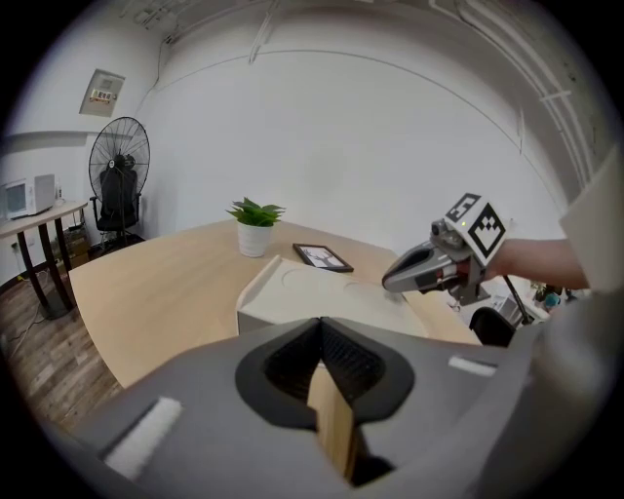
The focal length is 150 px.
In this image, pixel <331, 153> is behind pixel <272, 319> by roughly 684 mm.
Relative to the camera, pixel <408, 222> sits at a depth of 896 mm.
Measured from the camera, pixel <241, 313> is 147 mm away.
The estimated depth of pixel <266, 174> from the camera is 930 mm.
From the viewpoint of this photo, pixel <363, 129> is 752 mm away.
From where the picture was taken, pixel <224, 187> is about 999 mm away.
distance from pixel <363, 129> to pixel <331, 153> is roughly 261 mm
The 3D distance between pixel <224, 187> and pixel <408, 222> comes to 1377 mm.
